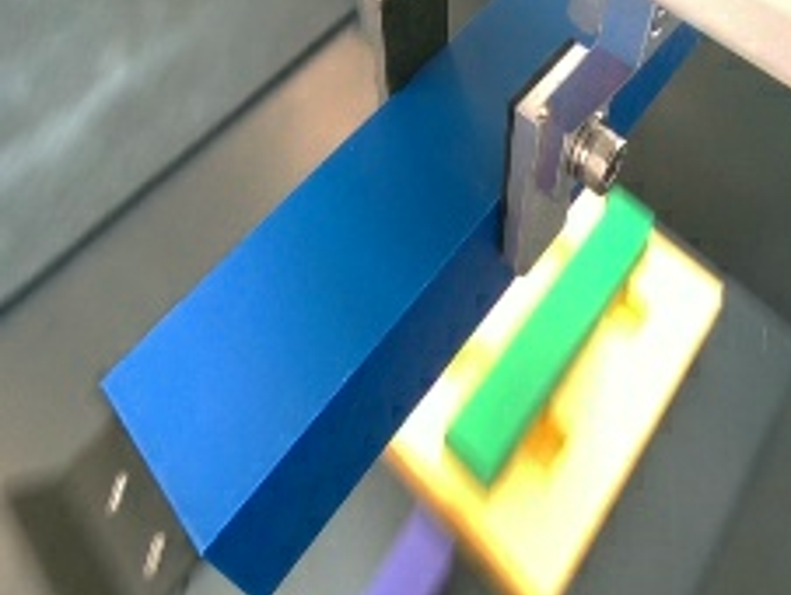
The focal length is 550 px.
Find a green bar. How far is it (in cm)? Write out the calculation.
Pixel: (491, 425)
Endpoints: (465, 463), (635, 202)
Size in pixels = sqrt((635 - 465)**2 + (463 - 202)**2) = 311 px
Real size ~ 20.3 cm
Depth = focal length * real size / size in pixels = 550 * 20.3 / 311 = 35.9 cm
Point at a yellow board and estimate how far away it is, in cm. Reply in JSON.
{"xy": [547, 509], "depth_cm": 34.9}
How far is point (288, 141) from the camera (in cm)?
56.1
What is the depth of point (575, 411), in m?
0.377
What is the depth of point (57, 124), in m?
0.494
